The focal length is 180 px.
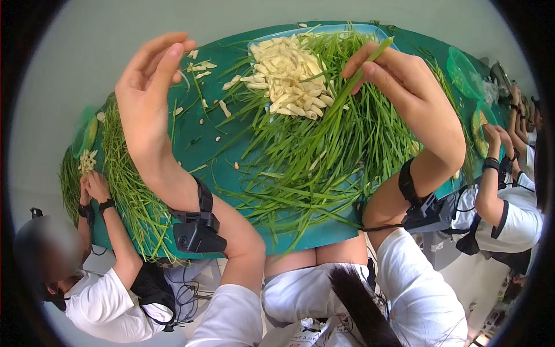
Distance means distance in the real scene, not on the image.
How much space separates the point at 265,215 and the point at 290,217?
48mm

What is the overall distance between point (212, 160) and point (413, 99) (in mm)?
368

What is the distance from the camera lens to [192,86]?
0.395 m

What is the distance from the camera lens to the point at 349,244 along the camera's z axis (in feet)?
1.453

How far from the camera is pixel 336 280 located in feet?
0.868

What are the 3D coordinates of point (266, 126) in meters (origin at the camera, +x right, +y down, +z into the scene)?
(-0.024, -0.084, 0.341)

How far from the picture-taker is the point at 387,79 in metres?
0.109

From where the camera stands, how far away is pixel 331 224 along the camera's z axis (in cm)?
33.7

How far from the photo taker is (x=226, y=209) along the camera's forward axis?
0.251 meters

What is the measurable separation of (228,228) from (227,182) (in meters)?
0.132

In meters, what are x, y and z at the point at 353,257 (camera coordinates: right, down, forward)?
(0.213, 0.247, 0.423)

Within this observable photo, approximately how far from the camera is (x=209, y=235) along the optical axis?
17.0 centimetres

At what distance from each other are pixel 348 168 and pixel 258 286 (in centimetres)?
26.7

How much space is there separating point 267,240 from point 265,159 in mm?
163

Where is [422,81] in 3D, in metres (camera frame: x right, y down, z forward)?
(0.105, -0.064, 0.085)

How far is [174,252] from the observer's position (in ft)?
1.143

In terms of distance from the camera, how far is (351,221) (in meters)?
0.331
